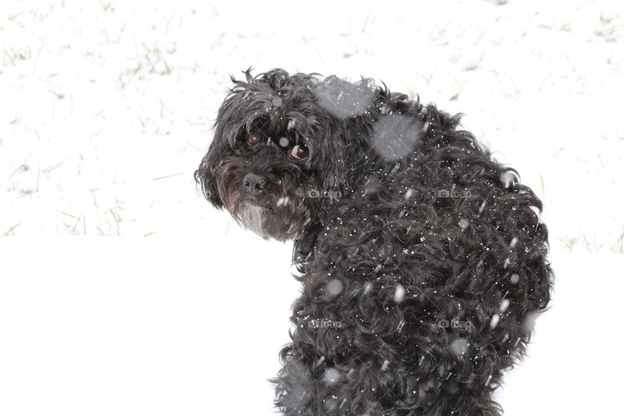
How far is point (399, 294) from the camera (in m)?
2.201
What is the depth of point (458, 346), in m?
2.180
